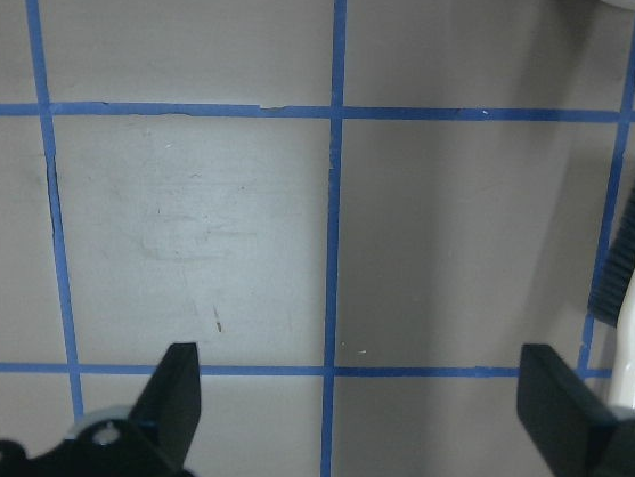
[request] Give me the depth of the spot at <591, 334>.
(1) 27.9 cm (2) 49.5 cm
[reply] (2) 49.5 cm
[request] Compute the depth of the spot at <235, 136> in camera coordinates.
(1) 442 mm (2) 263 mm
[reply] (1) 442 mm
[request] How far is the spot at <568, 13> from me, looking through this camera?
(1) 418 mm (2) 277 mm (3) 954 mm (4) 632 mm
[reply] (1) 418 mm
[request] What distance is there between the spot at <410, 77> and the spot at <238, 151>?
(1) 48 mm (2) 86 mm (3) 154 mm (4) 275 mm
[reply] (3) 154 mm
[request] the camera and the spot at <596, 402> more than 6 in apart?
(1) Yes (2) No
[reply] (2) No
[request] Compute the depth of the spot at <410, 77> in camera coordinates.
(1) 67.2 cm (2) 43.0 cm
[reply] (2) 43.0 cm
